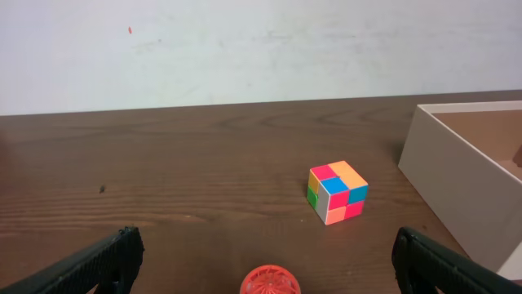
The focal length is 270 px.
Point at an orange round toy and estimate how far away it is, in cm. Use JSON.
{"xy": [271, 280], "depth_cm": 22.9}
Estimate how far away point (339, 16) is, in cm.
52.9
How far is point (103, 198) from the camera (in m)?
0.358
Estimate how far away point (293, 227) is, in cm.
31.0
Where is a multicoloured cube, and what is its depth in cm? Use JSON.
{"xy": [338, 187], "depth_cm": 29.2}
